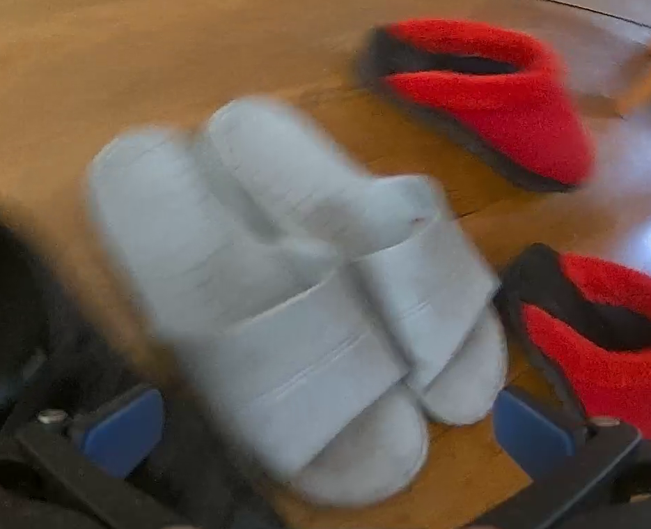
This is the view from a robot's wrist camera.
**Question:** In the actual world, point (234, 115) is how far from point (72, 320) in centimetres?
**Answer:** Around 21.0 centimetres, point to point.

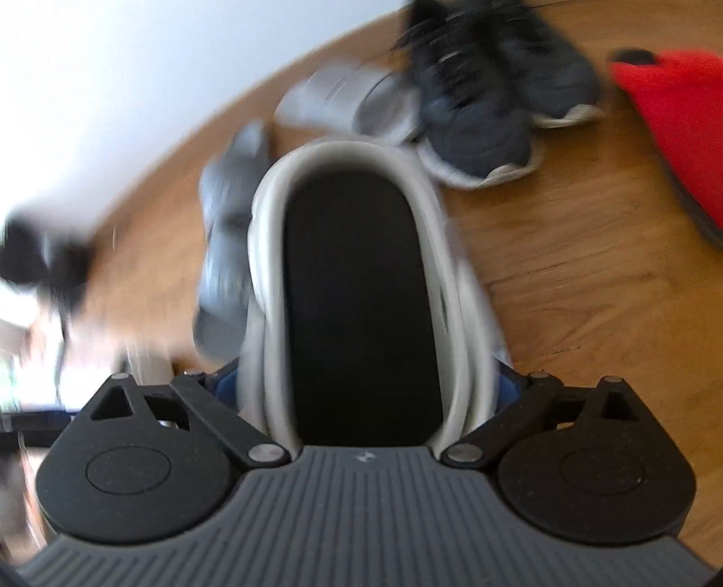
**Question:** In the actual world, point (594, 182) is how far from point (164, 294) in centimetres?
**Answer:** Around 48.7 centimetres, point to point.

